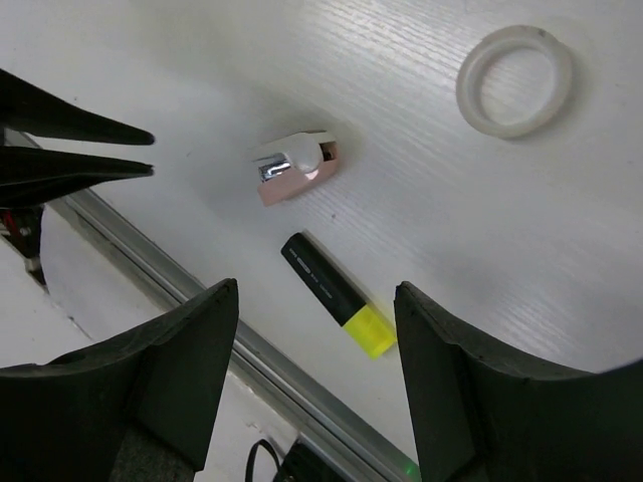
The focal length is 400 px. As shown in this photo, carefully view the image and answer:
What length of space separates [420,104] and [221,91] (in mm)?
157

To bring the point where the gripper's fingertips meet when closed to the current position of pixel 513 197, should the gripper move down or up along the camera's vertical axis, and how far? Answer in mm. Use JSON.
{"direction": "up", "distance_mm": 42}

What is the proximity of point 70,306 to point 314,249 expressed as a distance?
408 mm

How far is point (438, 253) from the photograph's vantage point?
9.73 inches

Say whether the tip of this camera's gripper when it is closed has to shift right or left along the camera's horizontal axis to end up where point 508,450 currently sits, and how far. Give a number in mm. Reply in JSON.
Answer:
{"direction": "right", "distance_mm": 33}

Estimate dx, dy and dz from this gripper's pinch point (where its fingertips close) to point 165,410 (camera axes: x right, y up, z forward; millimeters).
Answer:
(-30, -19, -63)

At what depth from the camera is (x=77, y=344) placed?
0.540 metres

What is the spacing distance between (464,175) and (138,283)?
354 mm

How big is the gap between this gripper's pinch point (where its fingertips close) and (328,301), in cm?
13.5

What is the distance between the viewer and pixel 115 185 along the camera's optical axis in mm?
401

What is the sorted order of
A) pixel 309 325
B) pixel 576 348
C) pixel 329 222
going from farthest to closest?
1. pixel 309 325
2. pixel 329 222
3. pixel 576 348

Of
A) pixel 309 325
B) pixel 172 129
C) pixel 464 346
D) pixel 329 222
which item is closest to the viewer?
pixel 464 346

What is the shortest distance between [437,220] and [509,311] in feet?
0.227

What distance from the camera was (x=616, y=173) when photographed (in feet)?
0.626

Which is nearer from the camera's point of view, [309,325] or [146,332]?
[146,332]

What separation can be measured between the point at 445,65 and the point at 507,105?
41 millimetres

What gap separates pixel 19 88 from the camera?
0.177 m

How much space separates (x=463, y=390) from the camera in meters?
0.071

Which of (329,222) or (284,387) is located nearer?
(329,222)

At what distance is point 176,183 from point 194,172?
27mm

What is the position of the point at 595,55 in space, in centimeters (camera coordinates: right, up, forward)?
(12.5, 8.6, 18.4)

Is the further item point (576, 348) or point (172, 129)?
point (172, 129)

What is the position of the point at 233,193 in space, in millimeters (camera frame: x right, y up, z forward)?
(-79, 37, 322)

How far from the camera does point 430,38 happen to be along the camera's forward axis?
0.713 feet

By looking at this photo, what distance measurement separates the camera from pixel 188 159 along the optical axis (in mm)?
337

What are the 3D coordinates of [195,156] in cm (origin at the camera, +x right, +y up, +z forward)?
(-11.4, 6.9, 33.2)

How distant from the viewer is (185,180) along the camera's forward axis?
1.135 feet
